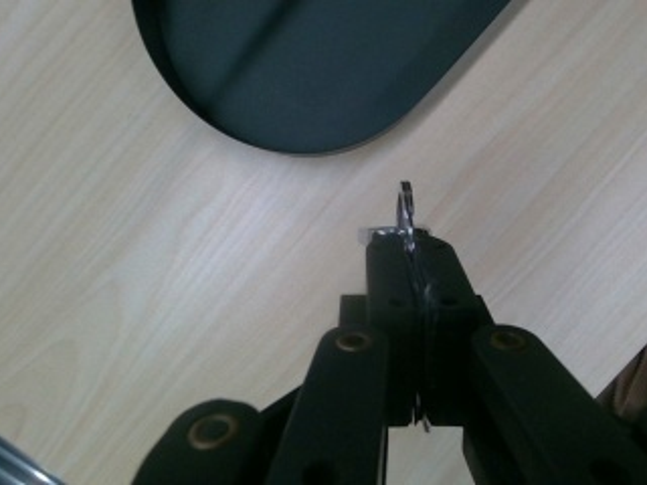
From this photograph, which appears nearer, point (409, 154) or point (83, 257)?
point (409, 154)

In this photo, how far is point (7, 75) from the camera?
0.244 metres

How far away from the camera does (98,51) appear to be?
0.238 metres

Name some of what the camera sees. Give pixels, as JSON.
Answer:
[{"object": "thin metal ring", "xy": [405, 215]}]

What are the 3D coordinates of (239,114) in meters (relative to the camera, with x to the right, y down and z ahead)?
(-0.044, -0.068, 0.236)

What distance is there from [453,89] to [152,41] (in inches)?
6.07

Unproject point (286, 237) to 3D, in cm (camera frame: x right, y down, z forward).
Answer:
(-2.0, -0.3, 24.3)

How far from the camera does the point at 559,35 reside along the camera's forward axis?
0.722 feet

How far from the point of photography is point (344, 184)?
0.780ft

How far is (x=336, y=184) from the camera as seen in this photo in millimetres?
238

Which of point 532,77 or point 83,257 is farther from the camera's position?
point 83,257

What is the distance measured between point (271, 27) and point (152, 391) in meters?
0.212

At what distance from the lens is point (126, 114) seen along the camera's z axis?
0.788ft

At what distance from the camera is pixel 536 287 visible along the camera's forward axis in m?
0.237

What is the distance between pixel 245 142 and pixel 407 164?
8.6 cm

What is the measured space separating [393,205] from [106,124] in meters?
0.158

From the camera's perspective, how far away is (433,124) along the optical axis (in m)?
0.230
